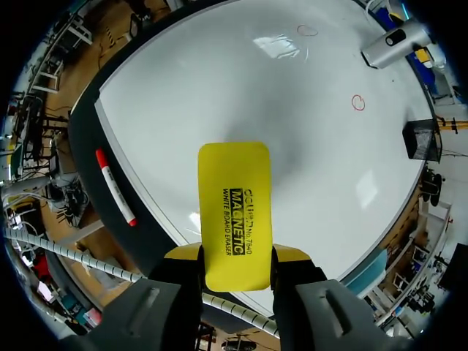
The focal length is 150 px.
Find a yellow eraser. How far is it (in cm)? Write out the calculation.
Position in the image: (235, 175)
Endpoints: (201, 218), (271, 215)
Apparent span = sqrt((271 - 201)**2 + (218 - 215)**2) = 70 px
Physical span ~ 4.1 cm
Distance = focal length * physical span / apparent span = 150 * 4.1 / 70 = 8.8 cm
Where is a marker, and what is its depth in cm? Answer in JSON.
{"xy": [129, 216], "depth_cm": 18.9}
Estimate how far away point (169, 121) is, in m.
0.178
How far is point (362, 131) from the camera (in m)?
0.178
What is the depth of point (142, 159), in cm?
18.4
